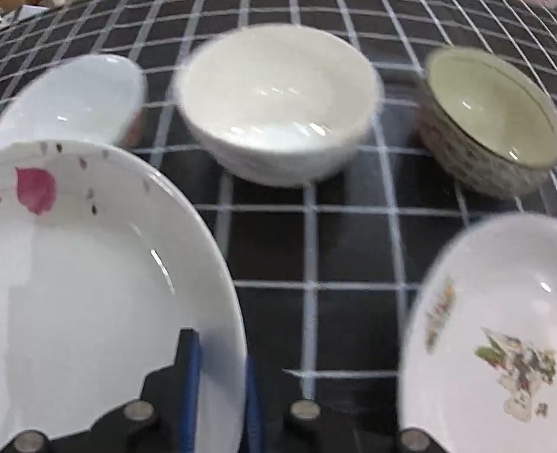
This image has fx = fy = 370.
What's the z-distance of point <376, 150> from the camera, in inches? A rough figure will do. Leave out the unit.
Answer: 9
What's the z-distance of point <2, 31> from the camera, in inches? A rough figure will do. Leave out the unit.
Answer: 15
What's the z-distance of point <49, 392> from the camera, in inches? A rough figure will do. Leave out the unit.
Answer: 5
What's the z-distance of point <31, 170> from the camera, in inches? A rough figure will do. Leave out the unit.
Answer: 5
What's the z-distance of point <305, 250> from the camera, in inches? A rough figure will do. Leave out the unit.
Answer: 8
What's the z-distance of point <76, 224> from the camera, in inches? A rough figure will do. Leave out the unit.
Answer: 6
